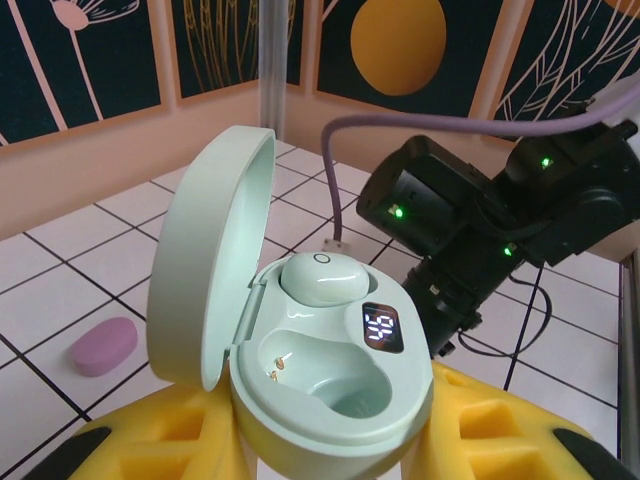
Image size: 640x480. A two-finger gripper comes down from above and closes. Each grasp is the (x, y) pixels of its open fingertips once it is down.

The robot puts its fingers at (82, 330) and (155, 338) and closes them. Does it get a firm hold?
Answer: Yes

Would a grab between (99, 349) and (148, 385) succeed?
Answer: No

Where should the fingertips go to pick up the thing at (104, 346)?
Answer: [[67, 383], [142, 322]]

